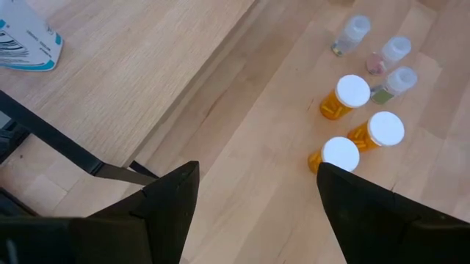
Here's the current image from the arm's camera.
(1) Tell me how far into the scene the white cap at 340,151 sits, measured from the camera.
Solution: 28cm.
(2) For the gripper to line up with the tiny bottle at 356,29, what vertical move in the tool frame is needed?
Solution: Up 8cm.
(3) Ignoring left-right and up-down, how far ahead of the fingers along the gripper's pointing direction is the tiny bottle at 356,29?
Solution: 28cm.
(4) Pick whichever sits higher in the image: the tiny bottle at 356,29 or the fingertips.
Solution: The tiny bottle at 356,29.
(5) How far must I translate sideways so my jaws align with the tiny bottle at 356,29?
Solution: Right 16cm.
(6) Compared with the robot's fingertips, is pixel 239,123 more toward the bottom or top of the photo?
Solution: Top.
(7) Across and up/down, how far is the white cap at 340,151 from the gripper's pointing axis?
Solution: Right 11cm, down 6cm.
